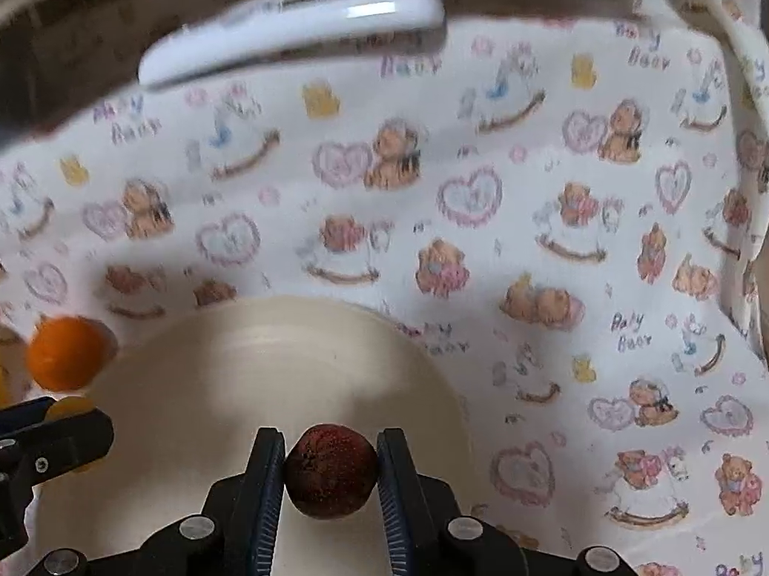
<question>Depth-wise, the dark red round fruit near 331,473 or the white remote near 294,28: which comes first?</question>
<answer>The dark red round fruit.</answer>
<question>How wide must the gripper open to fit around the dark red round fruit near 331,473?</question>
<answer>2.3 centimeters.</answer>
